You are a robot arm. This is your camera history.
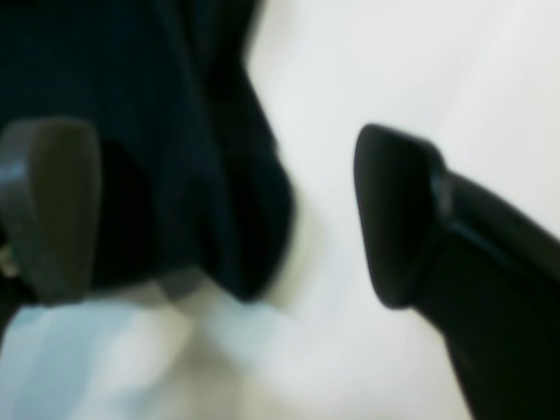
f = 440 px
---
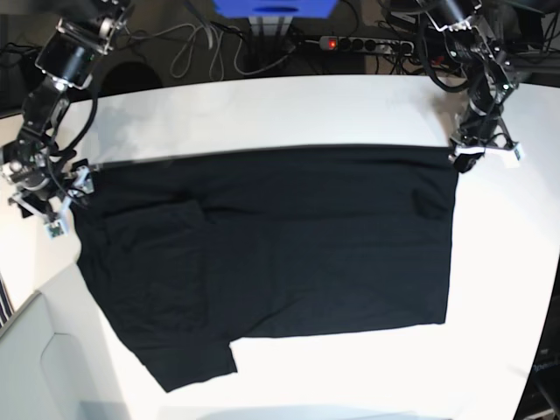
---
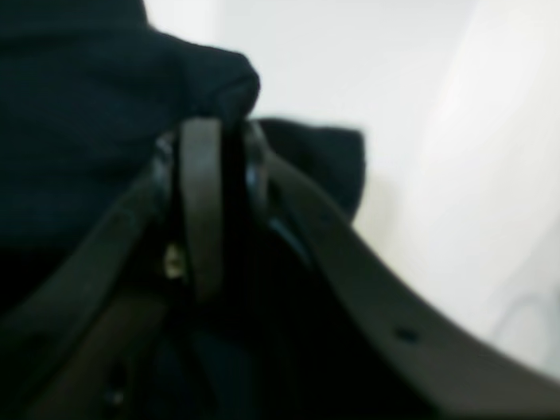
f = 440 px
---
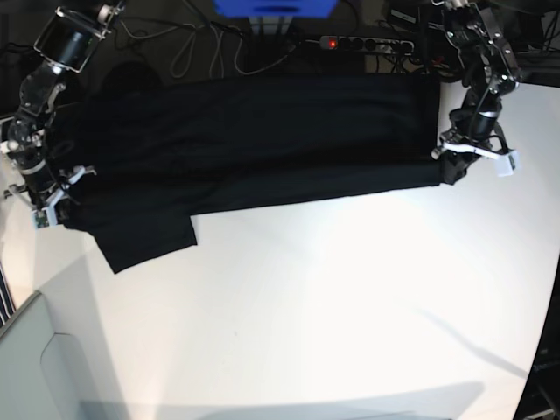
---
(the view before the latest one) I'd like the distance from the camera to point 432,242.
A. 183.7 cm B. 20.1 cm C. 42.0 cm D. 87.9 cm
B
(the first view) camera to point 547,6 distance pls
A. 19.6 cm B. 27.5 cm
A
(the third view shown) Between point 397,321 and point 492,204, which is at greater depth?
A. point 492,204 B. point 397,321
A
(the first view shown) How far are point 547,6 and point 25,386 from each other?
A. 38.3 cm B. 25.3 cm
B
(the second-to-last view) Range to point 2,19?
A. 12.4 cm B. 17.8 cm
A
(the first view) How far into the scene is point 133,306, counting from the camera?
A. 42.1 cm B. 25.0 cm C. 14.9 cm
C
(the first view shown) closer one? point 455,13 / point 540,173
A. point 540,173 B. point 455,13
B
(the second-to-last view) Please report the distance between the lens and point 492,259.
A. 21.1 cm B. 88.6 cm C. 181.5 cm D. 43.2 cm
A
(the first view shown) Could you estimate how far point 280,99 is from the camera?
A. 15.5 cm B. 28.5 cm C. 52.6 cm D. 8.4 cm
A
